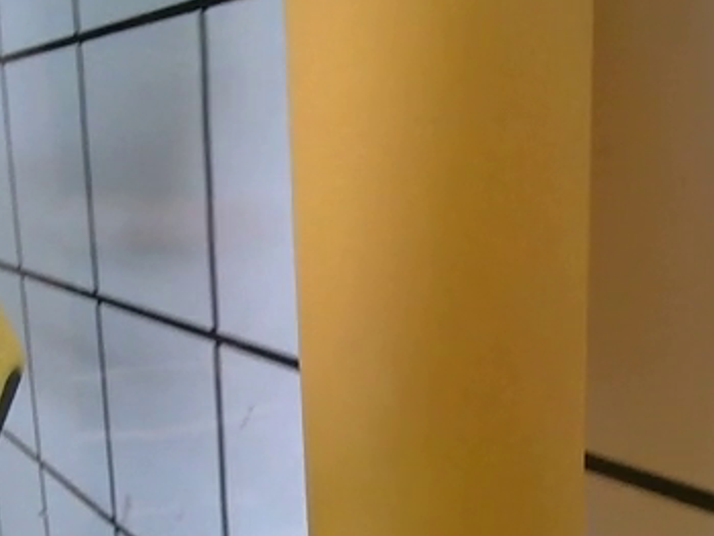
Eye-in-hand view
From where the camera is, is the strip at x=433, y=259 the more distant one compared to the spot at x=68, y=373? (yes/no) No
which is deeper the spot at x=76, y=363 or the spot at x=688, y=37 It's the spot at x=76, y=363.
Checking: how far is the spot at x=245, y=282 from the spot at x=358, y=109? 18 centimeters or so.
